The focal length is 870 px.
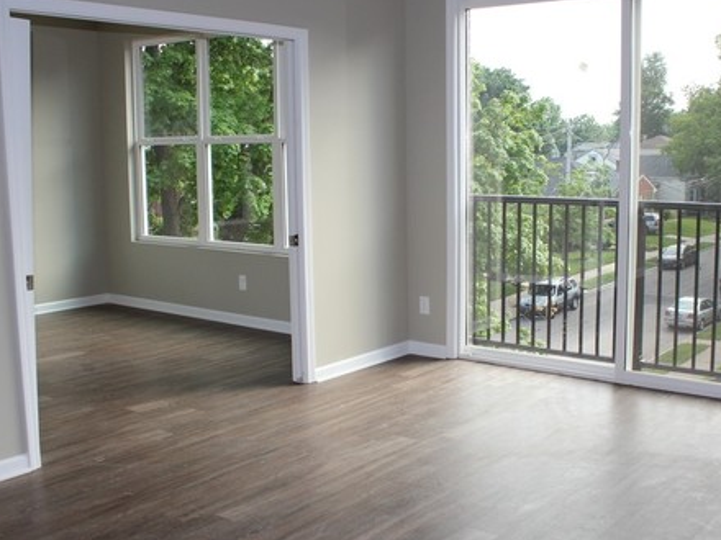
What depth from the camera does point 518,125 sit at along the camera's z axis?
5.30m

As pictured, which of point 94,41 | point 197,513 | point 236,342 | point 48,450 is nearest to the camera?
point 197,513

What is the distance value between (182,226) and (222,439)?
132 inches

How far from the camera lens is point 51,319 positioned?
7.19 metres

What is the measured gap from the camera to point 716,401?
179 inches

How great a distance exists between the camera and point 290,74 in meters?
4.94

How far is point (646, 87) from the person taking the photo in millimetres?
4716

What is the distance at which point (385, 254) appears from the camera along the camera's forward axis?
565cm

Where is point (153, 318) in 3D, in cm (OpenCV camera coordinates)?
(-168, 39, 721)

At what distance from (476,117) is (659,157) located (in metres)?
1.26

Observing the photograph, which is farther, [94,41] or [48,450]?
[94,41]

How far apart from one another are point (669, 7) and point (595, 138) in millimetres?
817

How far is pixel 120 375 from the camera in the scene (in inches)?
214

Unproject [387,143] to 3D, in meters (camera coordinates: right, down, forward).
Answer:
(0.18, -0.82, 5.58)

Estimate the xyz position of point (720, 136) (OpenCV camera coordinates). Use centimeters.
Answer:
(190, -71, 446)

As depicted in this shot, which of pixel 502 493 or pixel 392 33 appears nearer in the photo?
pixel 502 493

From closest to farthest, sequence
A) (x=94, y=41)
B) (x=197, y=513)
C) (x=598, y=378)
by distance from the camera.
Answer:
(x=197, y=513) → (x=598, y=378) → (x=94, y=41)

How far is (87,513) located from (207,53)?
14.0 ft

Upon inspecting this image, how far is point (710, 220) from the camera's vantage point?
4.58 metres

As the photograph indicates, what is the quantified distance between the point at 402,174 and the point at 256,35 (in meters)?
1.44

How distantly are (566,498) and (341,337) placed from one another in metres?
2.27

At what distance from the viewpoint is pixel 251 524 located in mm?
3241

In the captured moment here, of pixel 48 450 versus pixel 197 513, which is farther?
pixel 48 450
